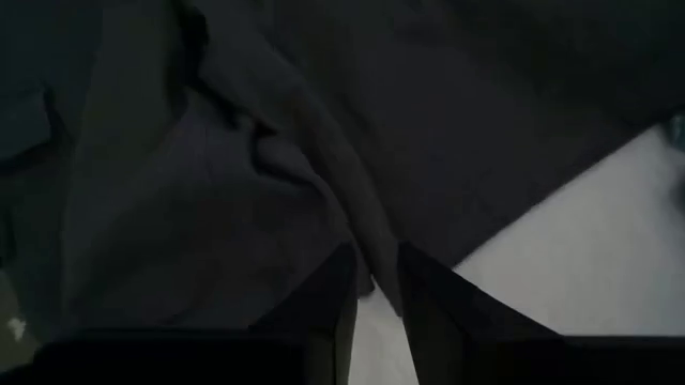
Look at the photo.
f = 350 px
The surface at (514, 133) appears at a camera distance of 226 millimeters.
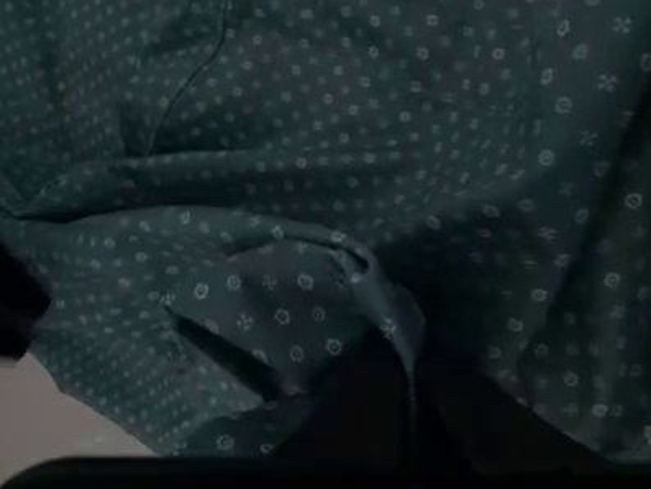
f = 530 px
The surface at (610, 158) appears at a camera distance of 107 millimeters.
